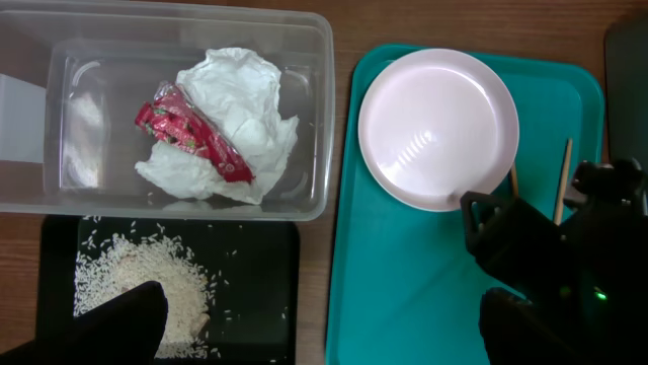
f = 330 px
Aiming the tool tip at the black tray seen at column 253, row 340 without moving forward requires 8cm to the left and 26cm down.
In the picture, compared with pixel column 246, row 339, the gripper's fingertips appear higher.
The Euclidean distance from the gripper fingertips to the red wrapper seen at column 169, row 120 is 32cm.
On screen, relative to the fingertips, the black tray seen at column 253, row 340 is lower.
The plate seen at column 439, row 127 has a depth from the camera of 39cm.
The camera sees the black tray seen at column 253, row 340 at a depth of 38cm.
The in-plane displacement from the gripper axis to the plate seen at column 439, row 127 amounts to 14cm to the right and 4cm down.
